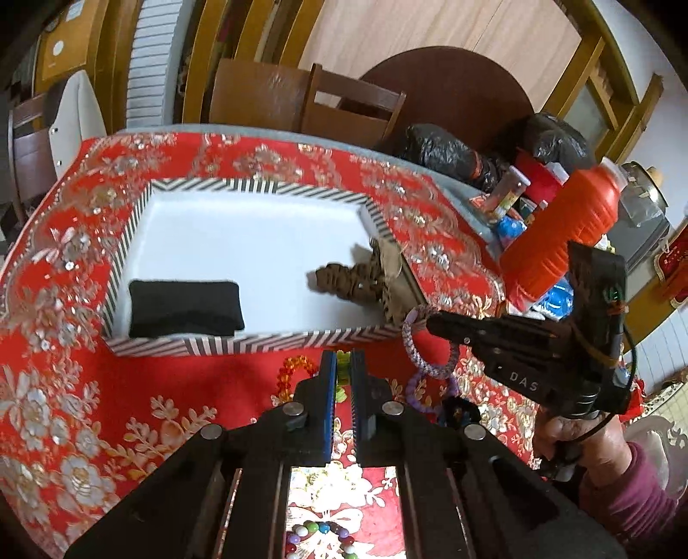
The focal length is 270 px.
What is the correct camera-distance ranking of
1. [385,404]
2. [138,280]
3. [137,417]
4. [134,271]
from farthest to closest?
[134,271] → [138,280] → [137,417] → [385,404]

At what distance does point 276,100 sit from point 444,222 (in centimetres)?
76.6

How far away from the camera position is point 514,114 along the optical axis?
3.277 ft

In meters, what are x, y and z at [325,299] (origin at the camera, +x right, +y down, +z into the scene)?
(-0.021, 0.012, 0.294)

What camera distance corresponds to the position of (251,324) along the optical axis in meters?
0.243

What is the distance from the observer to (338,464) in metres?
0.192

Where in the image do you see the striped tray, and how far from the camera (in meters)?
(253, 346), 0.213 meters

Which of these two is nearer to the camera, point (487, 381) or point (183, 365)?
point (183, 365)

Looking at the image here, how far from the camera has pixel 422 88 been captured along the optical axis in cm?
91.8

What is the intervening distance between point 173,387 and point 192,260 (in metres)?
0.141

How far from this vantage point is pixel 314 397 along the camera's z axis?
84mm

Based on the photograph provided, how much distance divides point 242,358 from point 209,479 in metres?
0.189

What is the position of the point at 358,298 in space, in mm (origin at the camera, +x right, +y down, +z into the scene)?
(16, 11, 298)

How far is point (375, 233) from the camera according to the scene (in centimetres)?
38.7

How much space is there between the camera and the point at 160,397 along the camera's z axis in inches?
6.67

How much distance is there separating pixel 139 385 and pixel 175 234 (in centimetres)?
18.2

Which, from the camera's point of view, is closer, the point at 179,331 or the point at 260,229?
the point at 179,331

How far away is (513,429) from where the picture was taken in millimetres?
269
